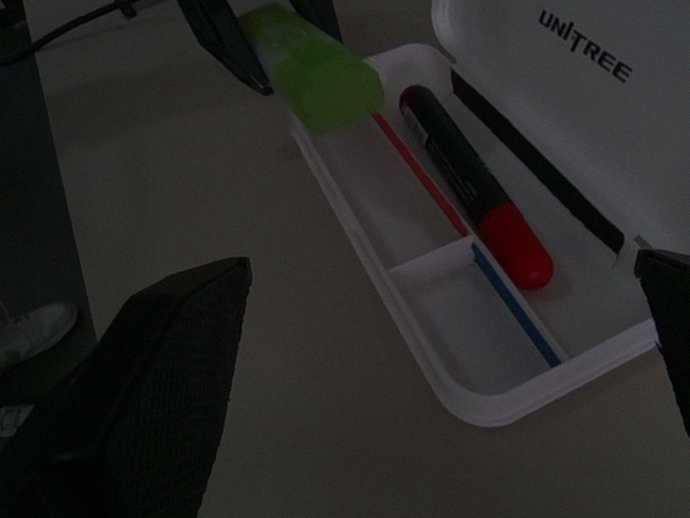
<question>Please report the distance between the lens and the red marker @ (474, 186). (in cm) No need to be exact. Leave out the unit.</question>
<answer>24</answer>
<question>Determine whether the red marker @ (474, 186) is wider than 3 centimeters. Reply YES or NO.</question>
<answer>NO</answer>
